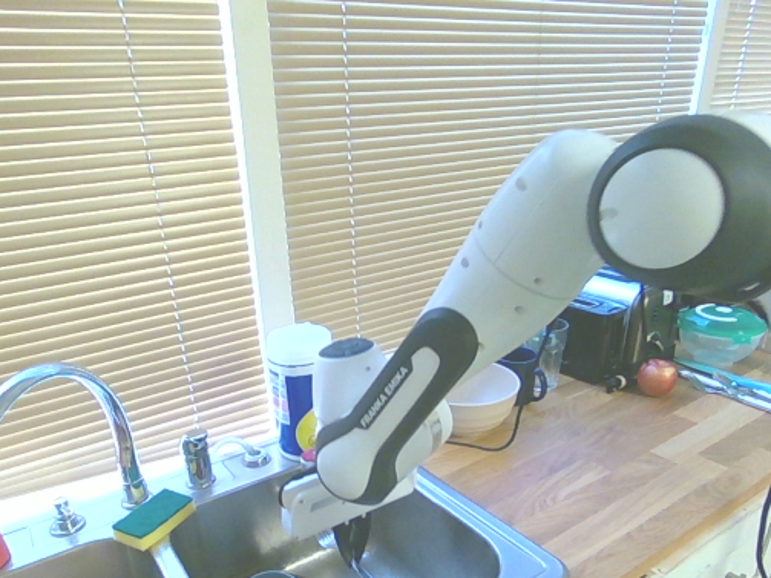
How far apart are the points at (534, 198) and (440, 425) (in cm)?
29.7
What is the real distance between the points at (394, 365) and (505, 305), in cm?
11.2
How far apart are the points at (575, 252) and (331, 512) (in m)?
0.476
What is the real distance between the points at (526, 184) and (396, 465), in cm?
29.8
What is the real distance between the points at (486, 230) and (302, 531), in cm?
46.5
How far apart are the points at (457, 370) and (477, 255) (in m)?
0.100
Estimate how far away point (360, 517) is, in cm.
84.0
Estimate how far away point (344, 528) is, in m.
0.831
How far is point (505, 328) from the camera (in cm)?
51.7
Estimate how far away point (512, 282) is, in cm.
49.7
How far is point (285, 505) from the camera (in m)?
0.772
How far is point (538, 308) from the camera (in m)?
0.509
